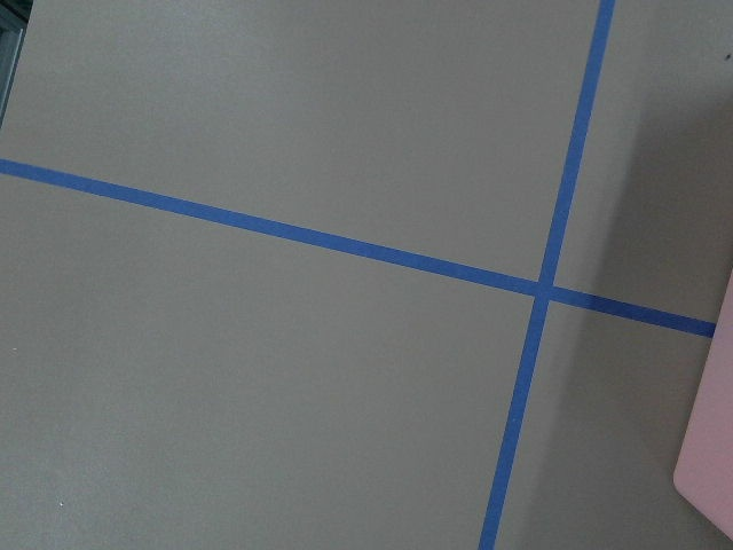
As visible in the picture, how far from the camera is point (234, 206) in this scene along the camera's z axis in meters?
0.368

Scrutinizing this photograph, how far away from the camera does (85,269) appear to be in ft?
1.215

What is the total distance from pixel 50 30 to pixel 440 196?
302mm

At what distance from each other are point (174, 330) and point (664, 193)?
345mm

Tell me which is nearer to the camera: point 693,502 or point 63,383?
point 693,502

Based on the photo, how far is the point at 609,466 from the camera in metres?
0.351

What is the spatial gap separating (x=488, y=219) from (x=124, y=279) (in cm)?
25.4

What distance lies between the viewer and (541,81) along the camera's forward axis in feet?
1.193

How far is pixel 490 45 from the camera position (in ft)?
1.201

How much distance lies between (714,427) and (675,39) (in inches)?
10.08

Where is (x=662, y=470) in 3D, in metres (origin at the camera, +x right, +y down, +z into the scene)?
(0.194, 0.126, 0.349)

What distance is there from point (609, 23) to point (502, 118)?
0.325 ft

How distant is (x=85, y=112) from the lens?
375 millimetres

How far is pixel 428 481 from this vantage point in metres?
0.355

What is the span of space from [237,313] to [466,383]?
6.39 inches

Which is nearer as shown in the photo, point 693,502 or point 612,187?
point 693,502

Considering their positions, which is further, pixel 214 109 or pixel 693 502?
pixel 214 109

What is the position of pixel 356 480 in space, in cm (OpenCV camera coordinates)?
(-0.7, 13.6, 35.7)

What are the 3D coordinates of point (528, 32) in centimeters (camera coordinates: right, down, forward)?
(11.1, -16.9, 36.6)

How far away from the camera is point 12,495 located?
1.201 ft

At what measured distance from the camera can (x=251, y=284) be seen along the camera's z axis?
0.366 m
